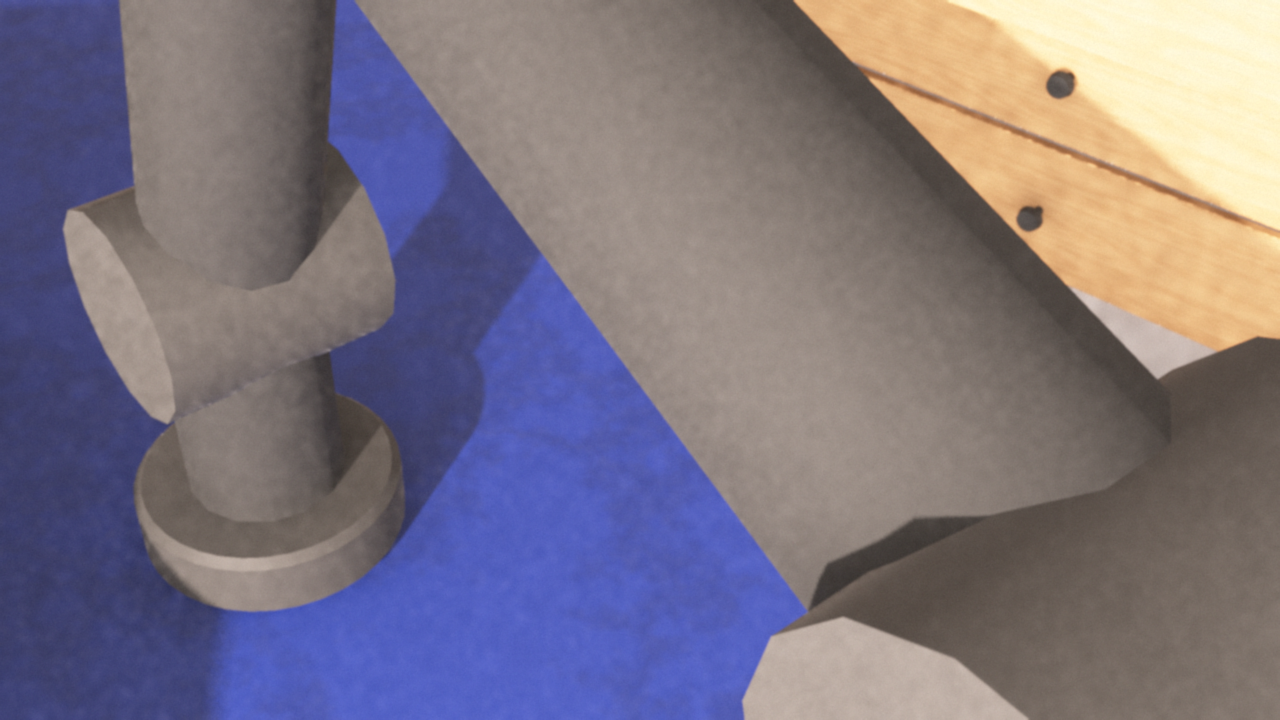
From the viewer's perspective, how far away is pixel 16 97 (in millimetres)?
1034

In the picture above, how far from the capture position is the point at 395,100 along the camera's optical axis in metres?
1.04

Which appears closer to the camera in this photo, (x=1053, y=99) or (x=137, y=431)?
(x=137, y=431)

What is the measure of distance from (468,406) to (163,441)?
15.7 centimetres

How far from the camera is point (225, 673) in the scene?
0.67 m

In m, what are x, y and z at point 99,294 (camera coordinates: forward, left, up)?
(0.632, 0.222, 0.027)

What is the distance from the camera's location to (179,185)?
55.8 centimetres

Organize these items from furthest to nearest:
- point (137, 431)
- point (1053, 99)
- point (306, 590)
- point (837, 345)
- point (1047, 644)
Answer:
point (1053, 99) → point (137, 431) → point (306, 590) → point (837, 345) → point (1047, 644)

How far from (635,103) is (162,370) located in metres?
0.38

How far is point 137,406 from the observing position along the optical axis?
2.637 feet

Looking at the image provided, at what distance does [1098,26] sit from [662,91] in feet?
3.82

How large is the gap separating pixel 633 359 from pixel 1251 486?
0.11 m

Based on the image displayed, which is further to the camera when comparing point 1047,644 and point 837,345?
point 837,345

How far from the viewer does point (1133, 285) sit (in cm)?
157.2

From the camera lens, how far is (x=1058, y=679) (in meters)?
0.20

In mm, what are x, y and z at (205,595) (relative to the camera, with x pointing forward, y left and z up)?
(694, 196, -106)

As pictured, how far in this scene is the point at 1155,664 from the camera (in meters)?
0.20

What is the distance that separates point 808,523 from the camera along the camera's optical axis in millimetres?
254

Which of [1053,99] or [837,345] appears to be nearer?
[837,345]

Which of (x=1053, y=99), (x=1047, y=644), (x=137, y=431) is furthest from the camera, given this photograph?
(x=1053, y=99)

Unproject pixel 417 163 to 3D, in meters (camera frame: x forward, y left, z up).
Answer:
(0.985, 0.142, 0.126)

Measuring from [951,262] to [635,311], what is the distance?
58 millimetres

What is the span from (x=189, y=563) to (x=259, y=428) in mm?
75
